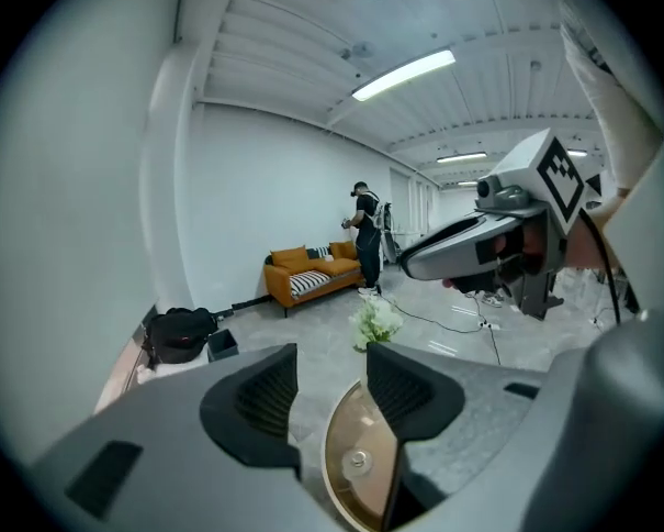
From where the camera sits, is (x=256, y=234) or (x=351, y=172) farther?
(x=351, y=172)

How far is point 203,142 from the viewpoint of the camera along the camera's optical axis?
57.78 inches

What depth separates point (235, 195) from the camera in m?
1.89

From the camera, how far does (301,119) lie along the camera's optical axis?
2.07 metres

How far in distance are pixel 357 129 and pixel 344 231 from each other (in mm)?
2140

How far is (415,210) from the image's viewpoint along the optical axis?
512.3cm

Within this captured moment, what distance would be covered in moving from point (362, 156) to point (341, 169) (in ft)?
2.74

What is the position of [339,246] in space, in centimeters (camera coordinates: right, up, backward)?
(13.7, 34.1, -292.2)

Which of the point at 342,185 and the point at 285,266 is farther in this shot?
the point at 342,185

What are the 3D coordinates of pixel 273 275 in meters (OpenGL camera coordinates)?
(-0.716, -0.116, -1.976)

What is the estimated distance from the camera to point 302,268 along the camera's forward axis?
2.35 m

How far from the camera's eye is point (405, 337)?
1454 mm

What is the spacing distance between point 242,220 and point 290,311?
1.36m

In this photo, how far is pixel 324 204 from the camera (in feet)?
9.27

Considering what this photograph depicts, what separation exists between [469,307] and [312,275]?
2158 millimetres

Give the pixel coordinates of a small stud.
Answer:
(358, 458)

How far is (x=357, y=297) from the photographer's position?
2.34m

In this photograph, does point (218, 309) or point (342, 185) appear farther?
point (342, 185)
